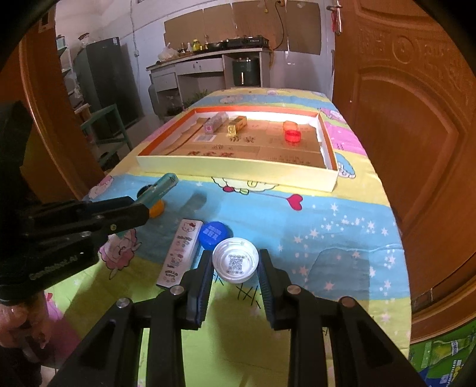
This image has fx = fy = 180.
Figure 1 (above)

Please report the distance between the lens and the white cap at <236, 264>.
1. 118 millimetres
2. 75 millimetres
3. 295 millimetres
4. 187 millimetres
1
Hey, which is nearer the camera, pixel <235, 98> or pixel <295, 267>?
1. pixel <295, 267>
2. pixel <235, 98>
1
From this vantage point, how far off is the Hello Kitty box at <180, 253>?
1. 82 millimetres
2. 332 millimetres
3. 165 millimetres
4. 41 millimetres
3
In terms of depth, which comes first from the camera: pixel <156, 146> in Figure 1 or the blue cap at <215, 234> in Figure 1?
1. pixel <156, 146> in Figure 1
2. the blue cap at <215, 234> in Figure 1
2
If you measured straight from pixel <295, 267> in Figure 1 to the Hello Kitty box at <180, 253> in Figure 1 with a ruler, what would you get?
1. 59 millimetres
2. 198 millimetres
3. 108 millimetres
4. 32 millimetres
3
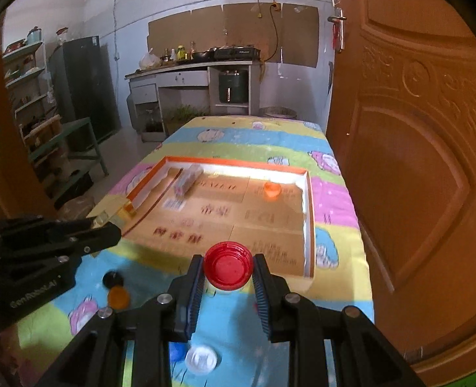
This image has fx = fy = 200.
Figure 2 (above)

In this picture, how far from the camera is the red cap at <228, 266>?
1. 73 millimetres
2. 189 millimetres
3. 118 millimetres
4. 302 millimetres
3
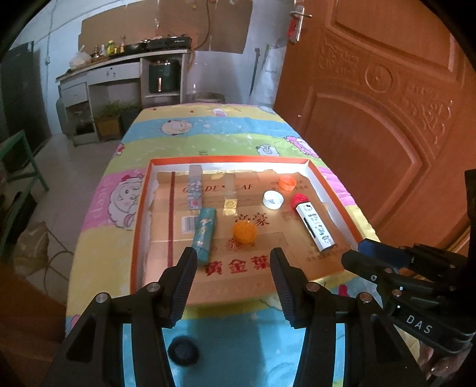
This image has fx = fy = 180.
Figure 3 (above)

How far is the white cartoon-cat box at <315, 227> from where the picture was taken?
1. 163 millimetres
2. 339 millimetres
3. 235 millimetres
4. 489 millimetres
3
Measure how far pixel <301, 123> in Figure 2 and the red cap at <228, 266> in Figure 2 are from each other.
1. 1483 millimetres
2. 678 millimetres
2
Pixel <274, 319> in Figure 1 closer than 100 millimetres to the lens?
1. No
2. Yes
2
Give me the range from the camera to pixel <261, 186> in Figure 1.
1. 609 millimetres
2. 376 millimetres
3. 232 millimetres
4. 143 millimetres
3
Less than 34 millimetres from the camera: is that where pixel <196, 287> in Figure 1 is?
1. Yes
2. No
2
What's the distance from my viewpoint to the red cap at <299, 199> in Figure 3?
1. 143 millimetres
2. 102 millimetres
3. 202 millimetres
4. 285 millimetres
4
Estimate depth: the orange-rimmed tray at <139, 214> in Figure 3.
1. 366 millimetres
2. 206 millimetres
2
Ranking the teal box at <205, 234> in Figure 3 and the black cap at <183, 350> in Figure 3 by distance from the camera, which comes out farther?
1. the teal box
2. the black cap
1
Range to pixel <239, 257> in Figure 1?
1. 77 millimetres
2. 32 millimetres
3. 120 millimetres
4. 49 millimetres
3
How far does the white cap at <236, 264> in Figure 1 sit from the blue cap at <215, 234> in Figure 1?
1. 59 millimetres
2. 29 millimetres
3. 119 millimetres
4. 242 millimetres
1
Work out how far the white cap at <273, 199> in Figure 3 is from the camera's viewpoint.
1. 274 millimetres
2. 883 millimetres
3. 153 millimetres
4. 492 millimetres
1
